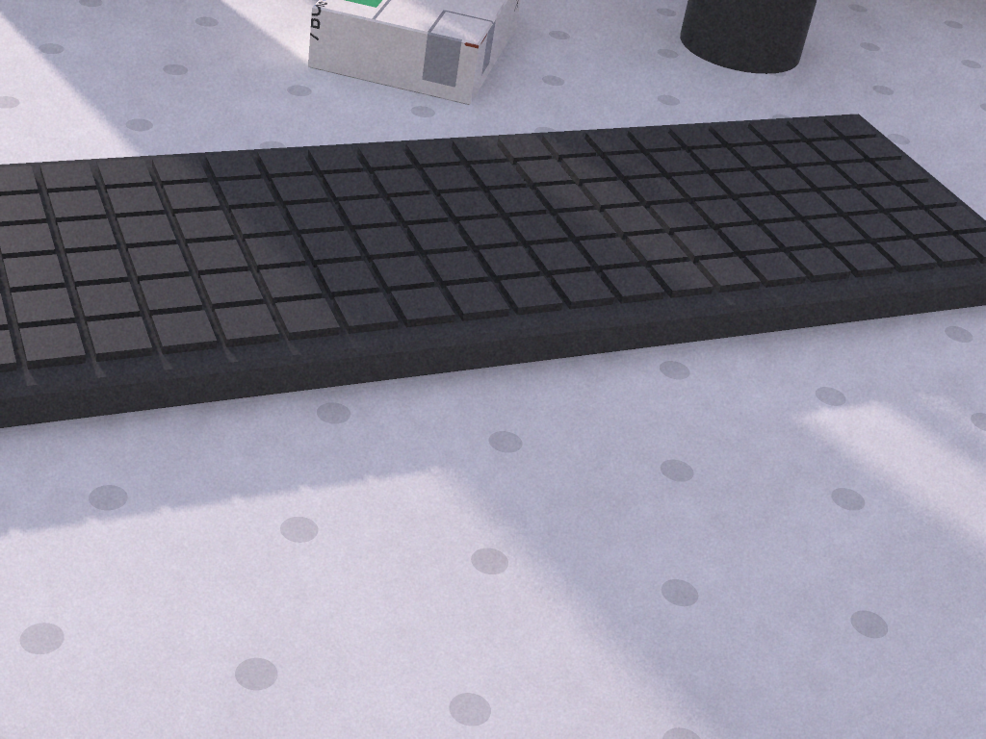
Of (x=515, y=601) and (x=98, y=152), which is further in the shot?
(x=98, y=152)

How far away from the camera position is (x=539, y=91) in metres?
0.638

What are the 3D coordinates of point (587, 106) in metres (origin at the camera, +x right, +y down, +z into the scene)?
(0.042, -0.115, 0.633)

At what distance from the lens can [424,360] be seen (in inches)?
17.76

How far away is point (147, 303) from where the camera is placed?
1.439ft

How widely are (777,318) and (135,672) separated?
0.257 meters

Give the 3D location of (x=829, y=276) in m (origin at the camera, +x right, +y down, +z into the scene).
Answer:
(0.119, -0.033, 0.512)

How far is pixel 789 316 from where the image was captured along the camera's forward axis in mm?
502

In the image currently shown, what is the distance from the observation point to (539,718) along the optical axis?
0.352m

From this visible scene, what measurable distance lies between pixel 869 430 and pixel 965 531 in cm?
4.9

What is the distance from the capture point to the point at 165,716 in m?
0.337

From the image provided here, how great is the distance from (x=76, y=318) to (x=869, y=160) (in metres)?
0.329

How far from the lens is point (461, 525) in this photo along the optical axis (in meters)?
0.404

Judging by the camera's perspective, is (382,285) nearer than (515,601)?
No

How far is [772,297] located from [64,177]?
245mm

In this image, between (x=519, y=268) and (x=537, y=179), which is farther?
(x=537, y=179)

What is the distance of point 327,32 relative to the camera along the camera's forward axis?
2.011 feet
